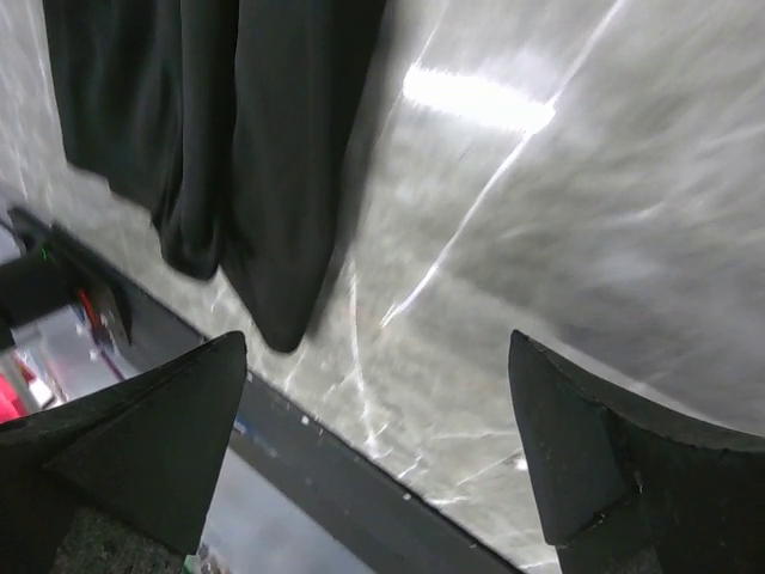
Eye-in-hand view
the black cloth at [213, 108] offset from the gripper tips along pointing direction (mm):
88
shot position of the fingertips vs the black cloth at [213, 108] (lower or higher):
lower
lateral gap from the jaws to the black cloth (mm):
left 65
